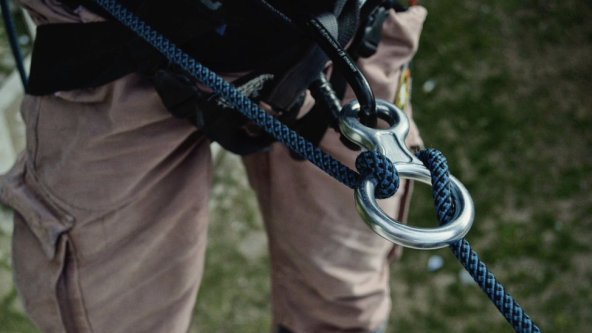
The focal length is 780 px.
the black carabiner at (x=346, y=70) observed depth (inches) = 21.0
